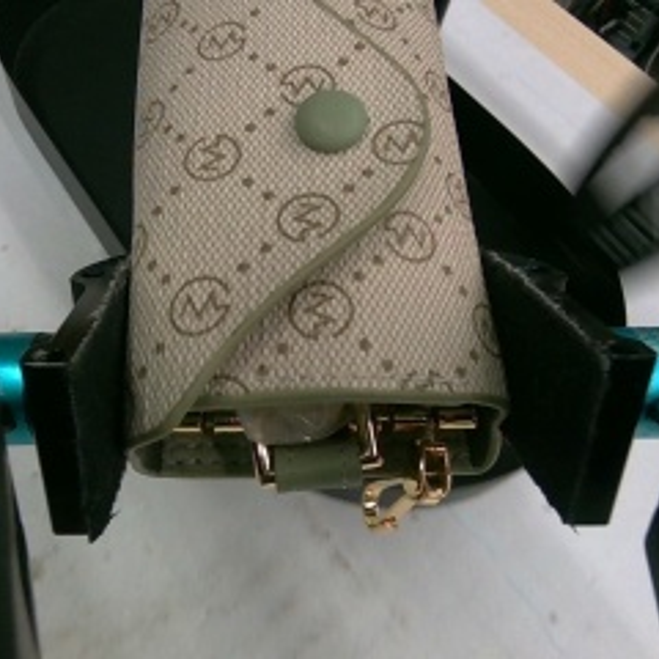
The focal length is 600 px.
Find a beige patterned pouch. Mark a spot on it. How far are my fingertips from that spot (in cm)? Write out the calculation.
Where the fingertips would meet: pixel (309, 363), depth ~ 11.2 cm
Beige patterned pouch: pixel (308, 311), depth ~ 8.8 cm
Ahead = object depth - fingertip depth = 8.8 - 11.2 = -2.4 cm
Right of the fingertips ~ -0.2 cm
Down from the fingertips ~ -0.9 cm
Total distance = sqrt(ahead**2 + right**2 + down**2) = sqrt((-2.4)**2 + (-0.2)**2 + (-0.9)**2) = 2.6 cm
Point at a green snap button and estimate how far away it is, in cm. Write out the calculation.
Location: (330, 116)
Opposite edges: (295, 122), (366, 122)
Apparent size = 366 - 295 = 71 px
Physical size ~ 1.1 cm
Distance = focal length * physical size / apparent size = 600 * 1.1 / 71 = 9.3 cm
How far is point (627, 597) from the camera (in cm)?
18.5
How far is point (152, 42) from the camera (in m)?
0.112
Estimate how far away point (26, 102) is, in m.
0.222
